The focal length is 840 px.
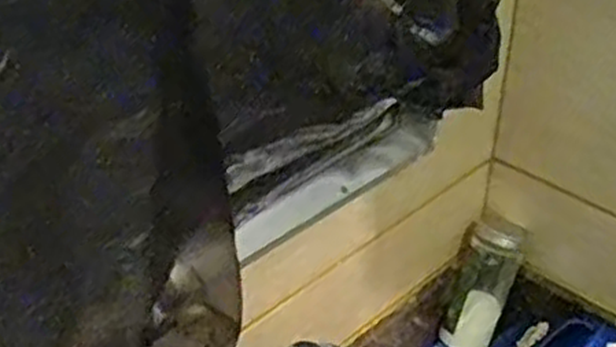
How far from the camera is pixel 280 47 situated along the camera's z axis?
0.581m

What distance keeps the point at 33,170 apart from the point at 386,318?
0.526 meters

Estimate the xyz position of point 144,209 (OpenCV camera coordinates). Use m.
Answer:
(-0.100, 0.022, 0.512)

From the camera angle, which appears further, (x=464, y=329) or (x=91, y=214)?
(x=464, y=329)

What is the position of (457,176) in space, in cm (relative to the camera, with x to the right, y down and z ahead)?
(16.9, 0.3, 95.3)

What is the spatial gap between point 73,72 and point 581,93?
561 millimetres

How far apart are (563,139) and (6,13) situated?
0.617 metres

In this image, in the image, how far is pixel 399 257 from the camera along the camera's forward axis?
0.978 m

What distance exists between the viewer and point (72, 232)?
0.487 m

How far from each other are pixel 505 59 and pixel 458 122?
86 millimetres

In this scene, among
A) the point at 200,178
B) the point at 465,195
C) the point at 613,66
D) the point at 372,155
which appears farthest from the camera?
the point at 465,195

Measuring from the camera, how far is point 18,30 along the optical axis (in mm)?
449

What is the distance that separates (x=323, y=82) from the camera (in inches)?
24.46

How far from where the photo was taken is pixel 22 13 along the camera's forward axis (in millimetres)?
447

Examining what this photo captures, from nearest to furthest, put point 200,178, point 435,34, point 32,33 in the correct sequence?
point 32,33
point 200,178
point 435,34

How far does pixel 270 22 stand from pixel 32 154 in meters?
0.185

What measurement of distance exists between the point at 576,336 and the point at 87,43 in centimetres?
59.6

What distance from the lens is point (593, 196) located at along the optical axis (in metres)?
0.877

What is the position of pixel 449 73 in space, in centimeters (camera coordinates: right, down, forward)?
(11.2, -8.0, 67.0)

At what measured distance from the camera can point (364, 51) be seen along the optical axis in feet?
2.055

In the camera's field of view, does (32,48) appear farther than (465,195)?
No

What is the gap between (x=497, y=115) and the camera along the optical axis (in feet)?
3.007

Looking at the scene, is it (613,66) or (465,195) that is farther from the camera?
(465,195)
